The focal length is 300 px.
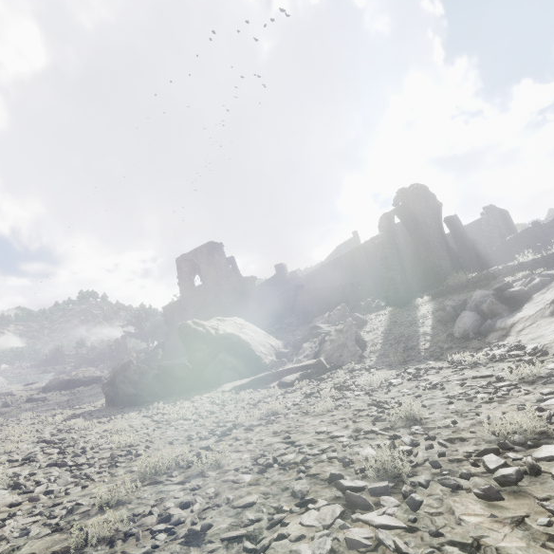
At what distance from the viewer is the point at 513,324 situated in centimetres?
626

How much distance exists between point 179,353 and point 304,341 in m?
24.3

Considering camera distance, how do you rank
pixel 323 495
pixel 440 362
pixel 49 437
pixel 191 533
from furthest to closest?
pixel 49 437, pixel 440 362, pixel 323 495, pixel 191 533

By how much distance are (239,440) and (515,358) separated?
4194 millimetres

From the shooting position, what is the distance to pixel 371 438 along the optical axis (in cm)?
277

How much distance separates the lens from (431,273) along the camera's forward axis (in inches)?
733

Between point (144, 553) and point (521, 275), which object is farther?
point (521, 275)

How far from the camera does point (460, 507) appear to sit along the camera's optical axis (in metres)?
1.49

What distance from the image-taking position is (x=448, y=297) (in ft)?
42.7

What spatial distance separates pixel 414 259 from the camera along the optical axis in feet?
87.2

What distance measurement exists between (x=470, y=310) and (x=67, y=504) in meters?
10.0

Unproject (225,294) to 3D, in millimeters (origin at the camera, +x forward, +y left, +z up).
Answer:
(32521, 5510, -1967)

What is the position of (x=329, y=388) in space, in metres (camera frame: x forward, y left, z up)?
(6.59, -1.16, -2.47)

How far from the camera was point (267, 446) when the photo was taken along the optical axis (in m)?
3.29

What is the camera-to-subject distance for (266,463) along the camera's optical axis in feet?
8.63

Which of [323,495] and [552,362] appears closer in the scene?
[323,495]

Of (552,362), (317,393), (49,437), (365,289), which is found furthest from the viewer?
(365,289)

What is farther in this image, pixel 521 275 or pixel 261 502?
pixel 521 275

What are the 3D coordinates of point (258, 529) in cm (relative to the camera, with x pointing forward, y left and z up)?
(166, 10, -141)

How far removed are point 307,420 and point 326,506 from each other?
8.06 feet

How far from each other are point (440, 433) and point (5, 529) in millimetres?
3435

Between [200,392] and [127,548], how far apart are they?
1144 cm

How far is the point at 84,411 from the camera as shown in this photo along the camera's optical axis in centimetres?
1281
